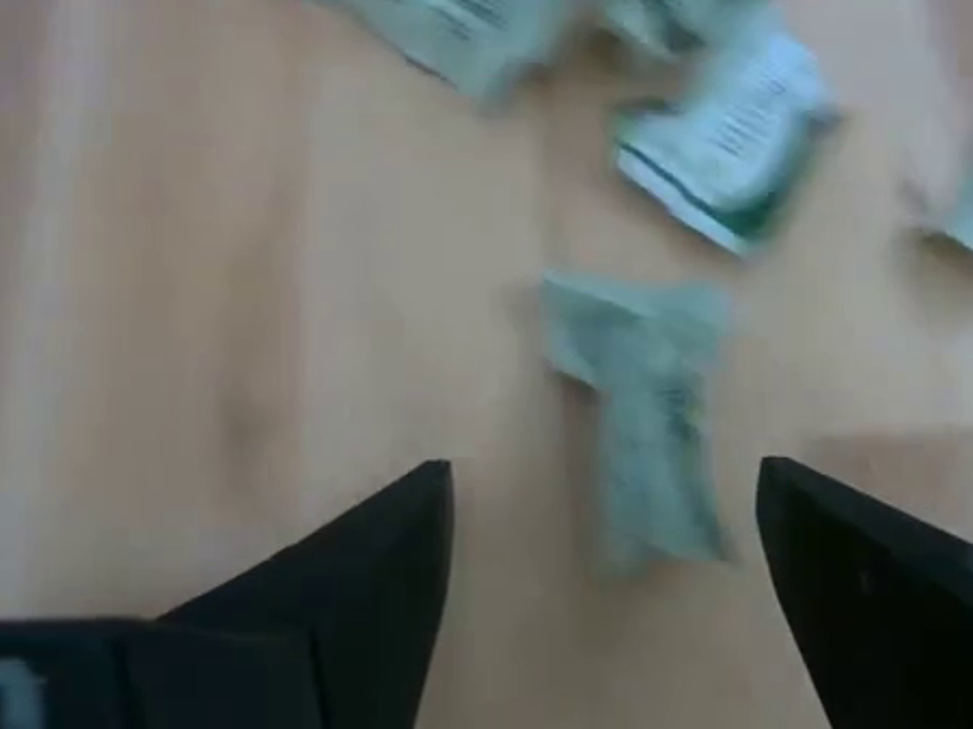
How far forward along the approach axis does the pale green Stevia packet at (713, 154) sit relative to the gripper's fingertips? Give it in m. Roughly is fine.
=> 0.04 m
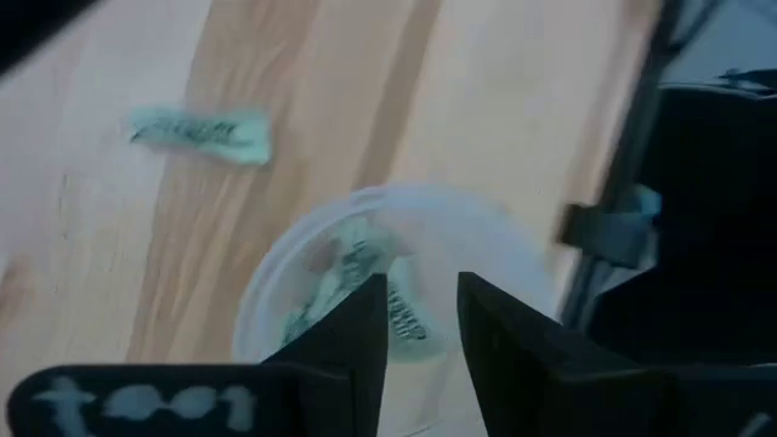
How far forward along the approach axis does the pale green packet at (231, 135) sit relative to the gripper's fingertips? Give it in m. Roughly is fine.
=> 0.09 m
